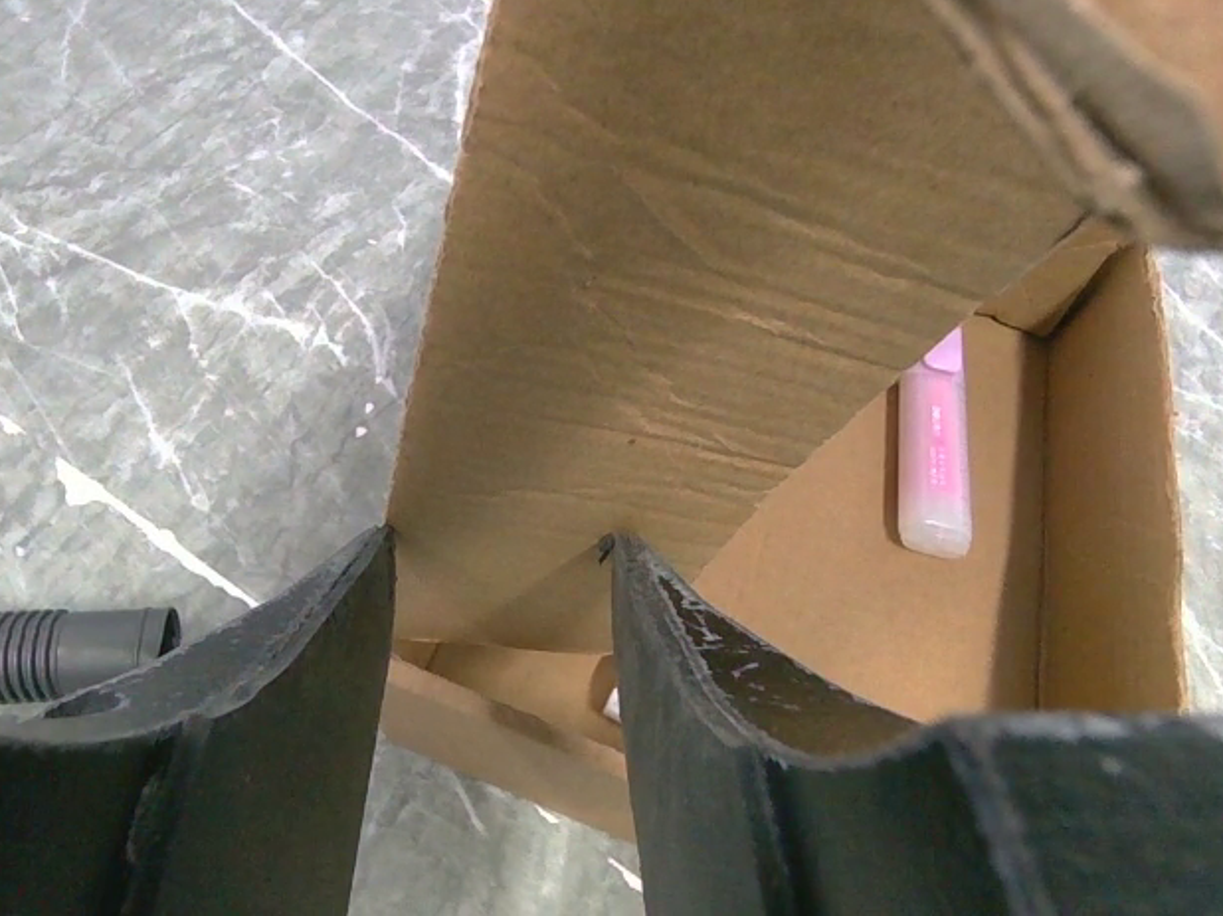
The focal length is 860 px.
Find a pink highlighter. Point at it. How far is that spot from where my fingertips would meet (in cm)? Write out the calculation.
Where the fingertips would meet: at (503, 547), depth ≈ 14.9 cm
Pink highlighter: at (933, 475), depth ≈ 29.1 cm
Ahead = object depth − fingertip depth = 29.1 − 14.9 = 14.2 cm
Right of the fingertips ≈ 14.1 cm
Down from the fingertips ≈ -0.7 cm
Straight-line distance = √(ahead² + right² + down²) = √(14.2² + 14.1² + (-0.7)²) = 20.0 cm
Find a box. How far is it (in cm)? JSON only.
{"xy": [800, 163], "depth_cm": 8.3}
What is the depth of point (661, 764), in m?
0.094
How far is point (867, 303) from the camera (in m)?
0.097
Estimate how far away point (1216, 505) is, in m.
0.316
